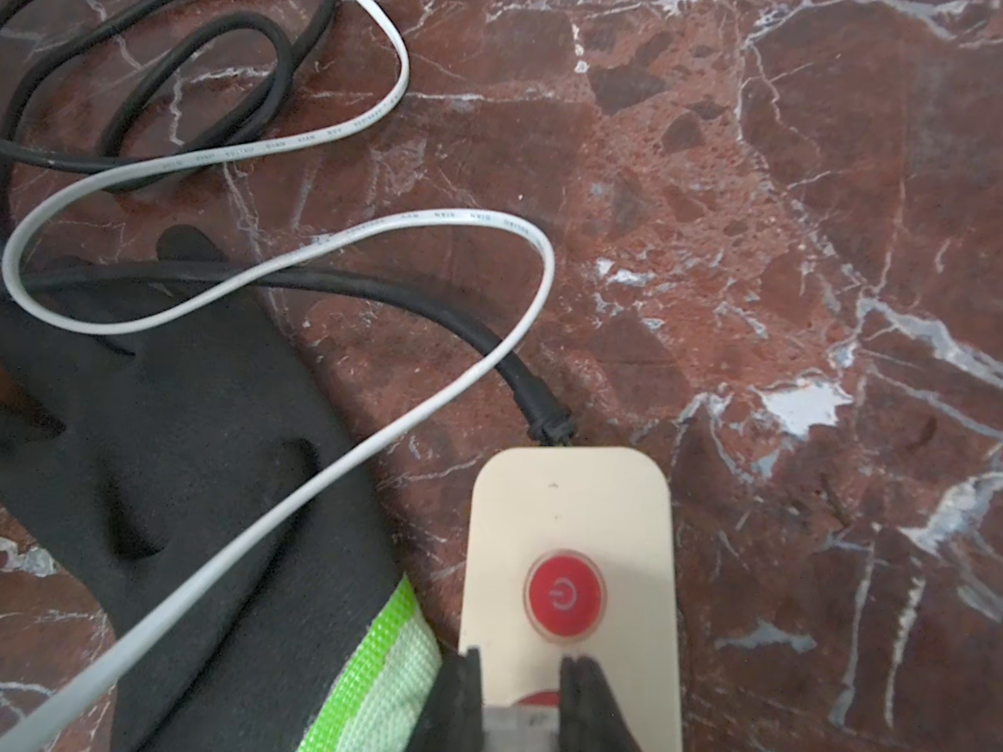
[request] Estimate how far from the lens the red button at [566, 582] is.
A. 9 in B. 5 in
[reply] B
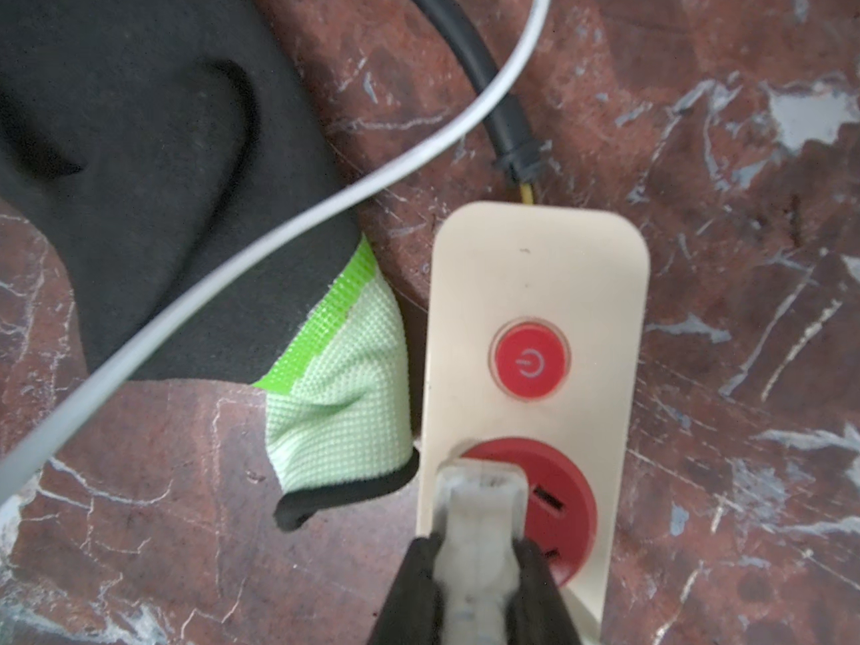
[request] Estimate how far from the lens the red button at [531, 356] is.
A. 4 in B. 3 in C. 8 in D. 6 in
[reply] A
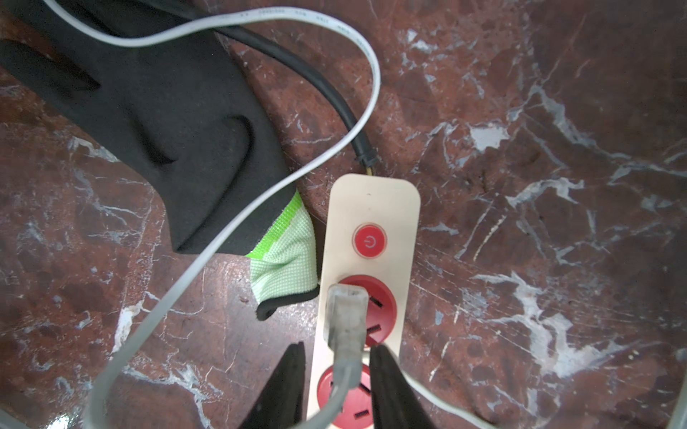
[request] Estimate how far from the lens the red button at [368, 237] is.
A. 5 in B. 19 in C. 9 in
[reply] A
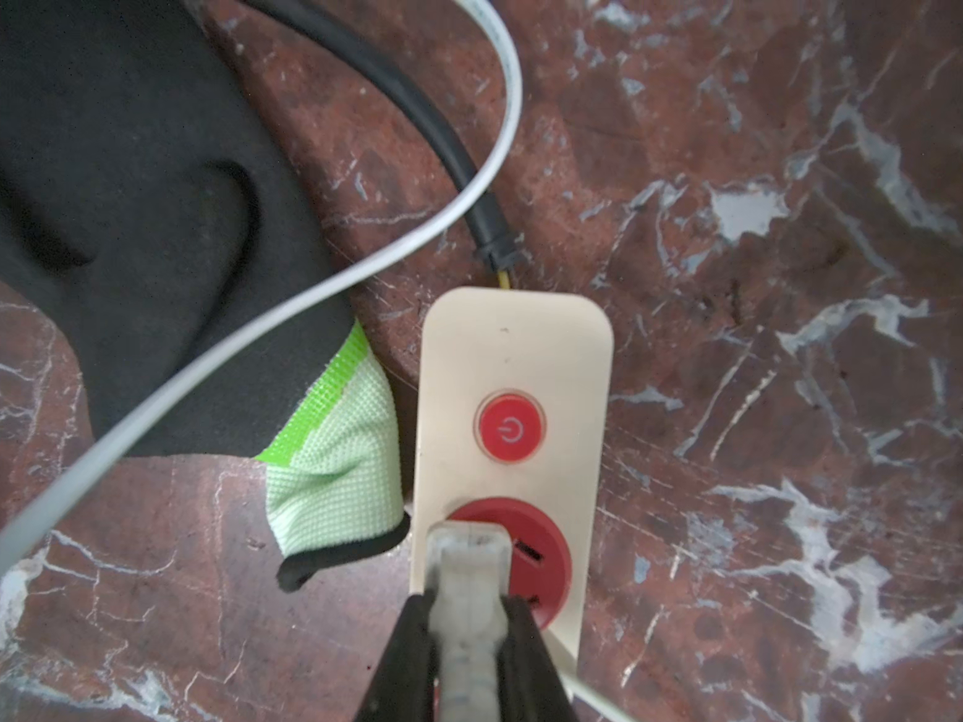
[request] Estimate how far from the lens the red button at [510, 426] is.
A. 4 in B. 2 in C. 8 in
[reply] A
